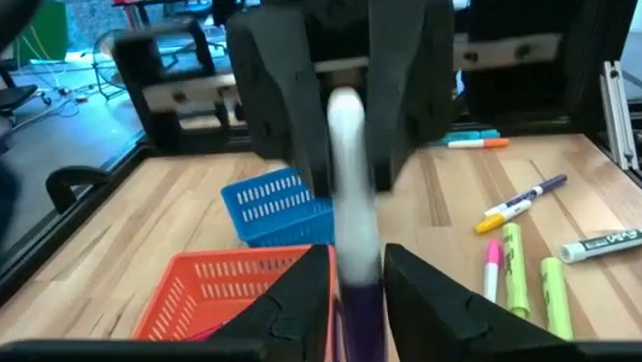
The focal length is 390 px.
**Question:** Whether the pink marker near (493, 246) is to the gripper's right.
**Answer:** Yep

**Question:** Whether the orange tray near (215, 281) is to the gripper's right.
**Answer:** Nope

**Question:** What distance along the pointing axis separates the jaws from the orange tray near (215, 281)? (Unit: m)
**Answer:** Around 0.231 m

**Question:** What is the depth gap between the gripper fingertips and the pink marker near (493, 246), along the approach direction only? (Unit: m)
**Answer:** Around 0.259 m

